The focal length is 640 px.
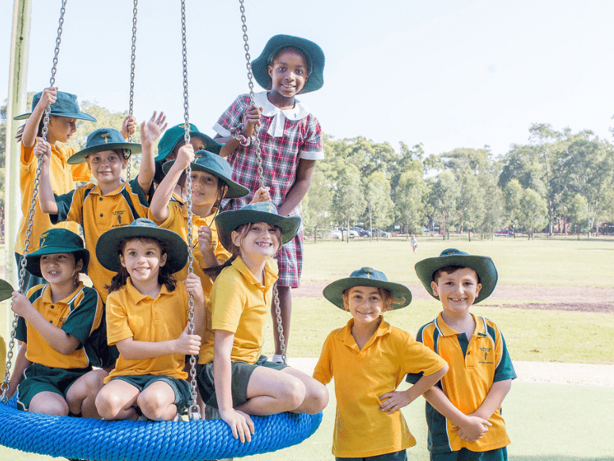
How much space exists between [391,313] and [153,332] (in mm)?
16140

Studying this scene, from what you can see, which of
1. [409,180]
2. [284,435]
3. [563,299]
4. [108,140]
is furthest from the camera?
[409,180]

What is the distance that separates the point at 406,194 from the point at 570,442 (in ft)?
207

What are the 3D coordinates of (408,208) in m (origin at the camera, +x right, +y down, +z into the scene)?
(10.11, -2.24, 66.42)

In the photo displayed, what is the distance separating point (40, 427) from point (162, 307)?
2.39 ft

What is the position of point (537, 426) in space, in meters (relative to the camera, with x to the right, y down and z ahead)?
(1.97, 1.69, 5.79)

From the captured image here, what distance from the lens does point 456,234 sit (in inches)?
3179

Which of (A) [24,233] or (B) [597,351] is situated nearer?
(A) [24,233]

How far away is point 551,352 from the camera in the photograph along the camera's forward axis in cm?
1209

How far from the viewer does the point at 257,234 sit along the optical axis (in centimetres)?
293

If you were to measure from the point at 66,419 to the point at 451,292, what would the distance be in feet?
6.23

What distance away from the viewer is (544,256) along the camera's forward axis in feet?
139

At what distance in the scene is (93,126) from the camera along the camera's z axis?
4009 cm

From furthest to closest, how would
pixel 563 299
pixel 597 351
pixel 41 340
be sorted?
1. pixel 563 299
2. pixel 597 351
3. pixel 41 340

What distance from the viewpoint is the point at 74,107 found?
159 inches

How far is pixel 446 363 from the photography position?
118 inches

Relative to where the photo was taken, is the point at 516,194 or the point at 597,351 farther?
the point at 516,194

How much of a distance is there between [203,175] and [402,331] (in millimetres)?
1323

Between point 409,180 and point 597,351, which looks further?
point 409,180

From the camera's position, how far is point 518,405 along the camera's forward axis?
6.57 metres

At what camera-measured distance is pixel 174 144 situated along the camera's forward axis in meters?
4.06

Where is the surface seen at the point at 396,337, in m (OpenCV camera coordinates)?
(0.41, 0.50, 3.06)

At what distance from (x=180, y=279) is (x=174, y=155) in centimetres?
119
